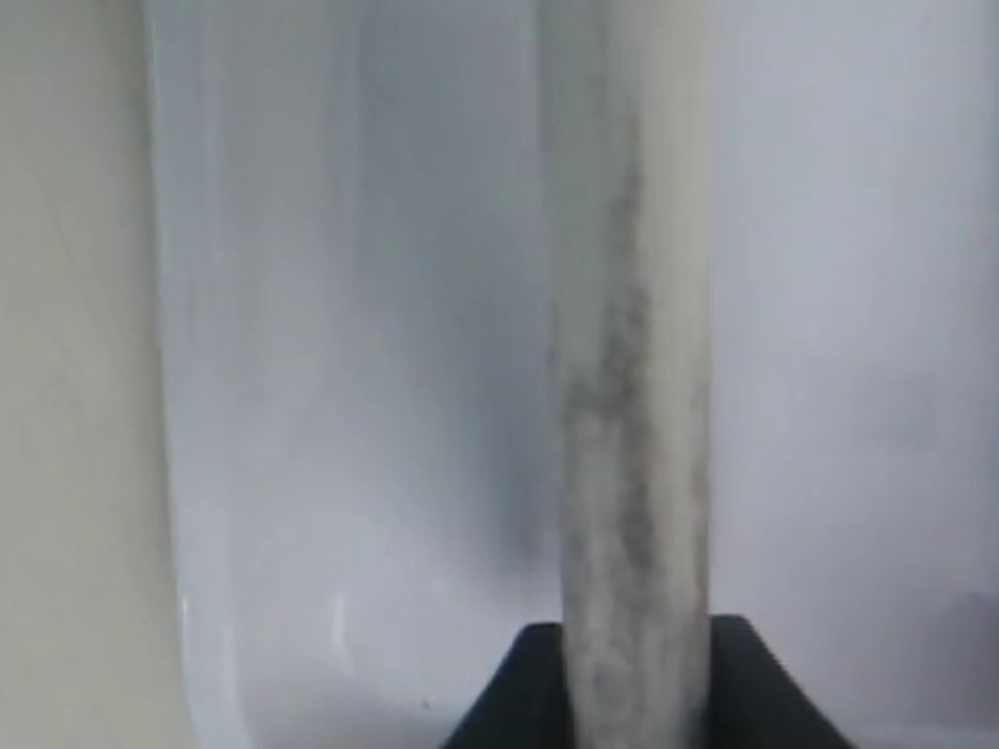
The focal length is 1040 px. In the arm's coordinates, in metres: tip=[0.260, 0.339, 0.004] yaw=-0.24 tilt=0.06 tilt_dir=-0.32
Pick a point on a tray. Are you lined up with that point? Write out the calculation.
Tray: at (371, 367)
Where the gripper would land: (633, 706)
Gap right in the image ≈ -0.030 m
Gap up in the image ≈ 0.036 m
Image right, in the arm's axes = (cos(yaw), sin(yaw)) = (cos(-0.24), sin(-0.24)) = (0.971, -0.238)
Image up, in the arm's axes = (-sin(yaw), cos(yaw)) = (0.238, 0.971)
Move = gap right × image right + gap up × image up = -0.030 × (0.971, -0.238) + 0.036 × (0.238, 0.971) = (-0.021, 0.042) m
Goal = tip + move = (0.260, 0.339) + (-0.021, 0.042) = (0.239, 0.381) m
Distance to move = √((-0.021)² + 0.042²) = 0.047 m
Lined up (within 0.02 m)? 0.047 ≥ 0.02, so no
